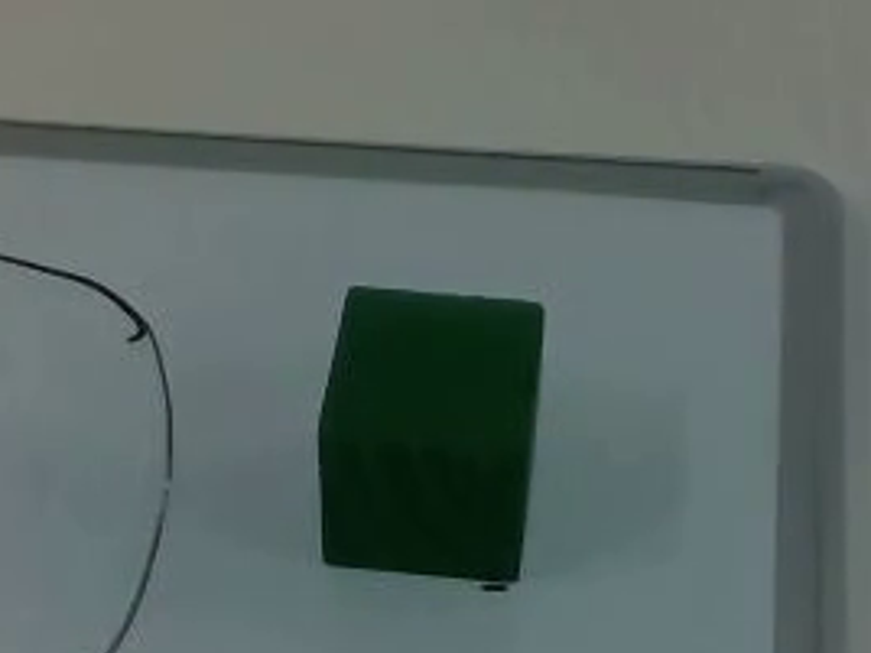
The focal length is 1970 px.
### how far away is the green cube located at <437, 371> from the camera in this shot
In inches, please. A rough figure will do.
Its depth is about 18 inches.

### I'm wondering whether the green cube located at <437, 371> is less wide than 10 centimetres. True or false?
true

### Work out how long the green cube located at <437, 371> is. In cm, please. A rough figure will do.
7 centimetres end to end.

